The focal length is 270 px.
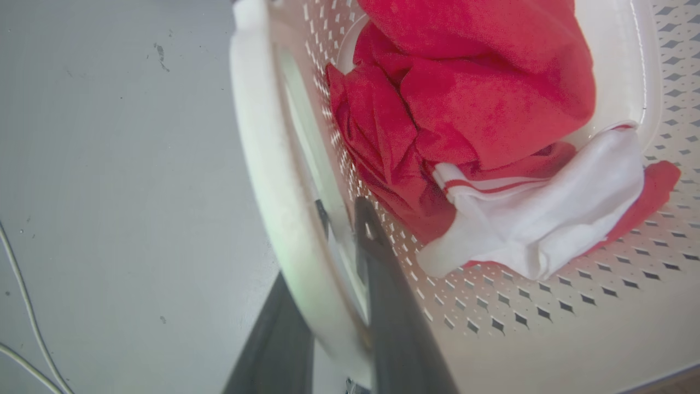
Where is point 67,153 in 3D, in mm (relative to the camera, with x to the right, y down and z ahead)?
(-470, -56, 427)

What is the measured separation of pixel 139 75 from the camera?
0.400 m

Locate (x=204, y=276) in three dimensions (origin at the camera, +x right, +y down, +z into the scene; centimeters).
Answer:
(-23.8, 14.8, 43.9)

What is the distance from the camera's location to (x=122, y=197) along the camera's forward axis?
436mm

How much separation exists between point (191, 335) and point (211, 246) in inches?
6.86

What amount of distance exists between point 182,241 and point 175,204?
6.1cm

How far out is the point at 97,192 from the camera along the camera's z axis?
43.7cm

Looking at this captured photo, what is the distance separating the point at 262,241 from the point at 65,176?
0.361 meters

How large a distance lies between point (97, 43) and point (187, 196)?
0.272 m

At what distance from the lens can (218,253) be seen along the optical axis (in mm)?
432

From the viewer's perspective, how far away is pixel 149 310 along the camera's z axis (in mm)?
457

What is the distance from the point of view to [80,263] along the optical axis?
457 millimetres

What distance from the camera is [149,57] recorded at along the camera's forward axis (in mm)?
394

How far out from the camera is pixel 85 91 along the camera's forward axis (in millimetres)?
408

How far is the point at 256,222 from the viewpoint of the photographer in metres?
0.418

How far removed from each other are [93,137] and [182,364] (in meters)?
0.422

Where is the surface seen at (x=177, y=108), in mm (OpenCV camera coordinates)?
(-262, -122, 406)

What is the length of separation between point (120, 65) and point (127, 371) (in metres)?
0.543
